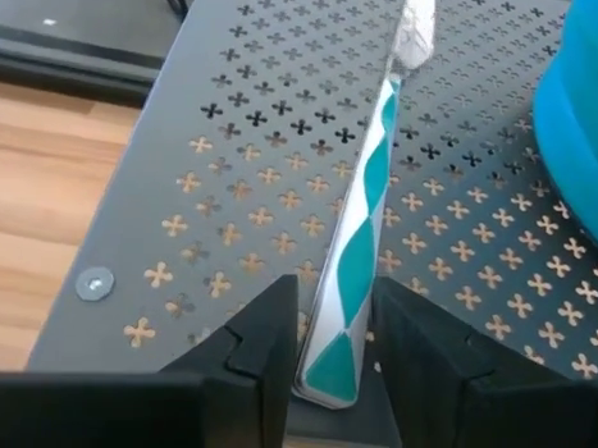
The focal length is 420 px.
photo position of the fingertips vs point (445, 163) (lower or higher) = lower
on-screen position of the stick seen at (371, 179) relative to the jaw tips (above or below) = above
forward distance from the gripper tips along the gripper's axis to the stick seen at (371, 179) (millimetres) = 32
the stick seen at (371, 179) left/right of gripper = right
